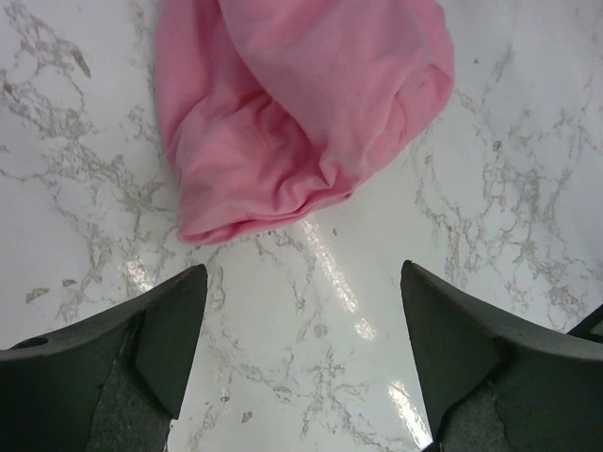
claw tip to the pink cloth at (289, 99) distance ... 11.8 centimeters.
